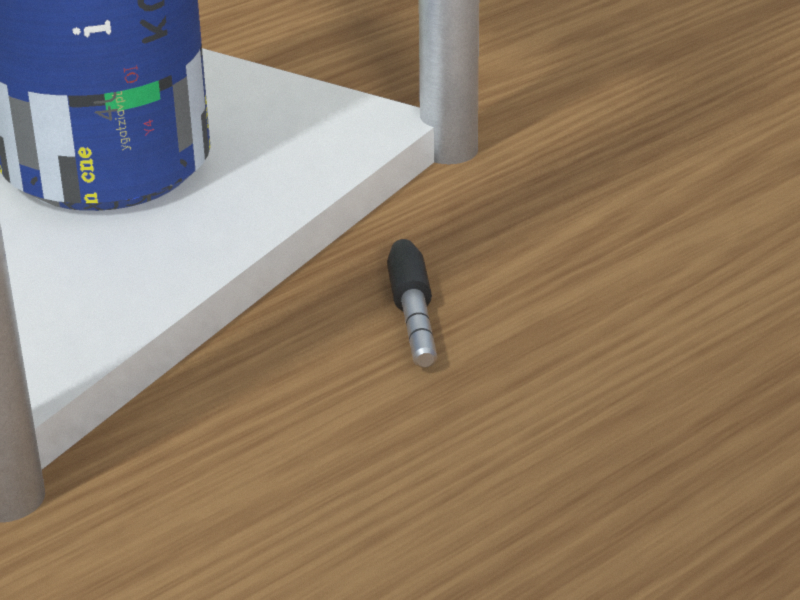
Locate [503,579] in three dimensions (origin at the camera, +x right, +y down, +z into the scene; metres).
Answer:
(0.023, 0.062, 0.381)

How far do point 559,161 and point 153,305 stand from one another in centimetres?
15.2

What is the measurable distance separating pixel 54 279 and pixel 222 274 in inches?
1.79

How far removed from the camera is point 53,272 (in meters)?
0.47

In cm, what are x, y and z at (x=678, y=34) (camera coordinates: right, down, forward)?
(10.1, -9.6, 62.1)

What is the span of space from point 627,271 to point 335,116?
0.11 m

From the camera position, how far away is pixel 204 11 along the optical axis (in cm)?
64.5

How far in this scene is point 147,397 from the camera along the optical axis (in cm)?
44.0

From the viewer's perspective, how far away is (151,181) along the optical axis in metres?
0.49

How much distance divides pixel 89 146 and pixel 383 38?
17.3 centimetres

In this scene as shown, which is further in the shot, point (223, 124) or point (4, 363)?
point (223, 124)

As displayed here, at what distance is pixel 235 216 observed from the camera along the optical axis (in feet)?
1.61

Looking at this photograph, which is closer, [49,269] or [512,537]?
[512,537]

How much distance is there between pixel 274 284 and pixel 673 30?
216 mm

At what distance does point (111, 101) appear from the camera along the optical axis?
0.47 m

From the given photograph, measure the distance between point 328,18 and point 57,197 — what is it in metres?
0.18

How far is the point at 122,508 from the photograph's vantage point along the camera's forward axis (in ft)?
1.32

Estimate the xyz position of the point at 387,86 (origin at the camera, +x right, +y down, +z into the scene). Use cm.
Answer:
(-0.4, -7.3, 58.9)

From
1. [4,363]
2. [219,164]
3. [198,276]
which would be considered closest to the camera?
[4,363]

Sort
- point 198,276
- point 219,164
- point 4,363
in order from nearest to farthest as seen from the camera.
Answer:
point 4,363 → point 198,276 → point 219,164

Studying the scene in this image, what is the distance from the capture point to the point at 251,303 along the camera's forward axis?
0.47 m

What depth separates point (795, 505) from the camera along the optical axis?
1.314 ft
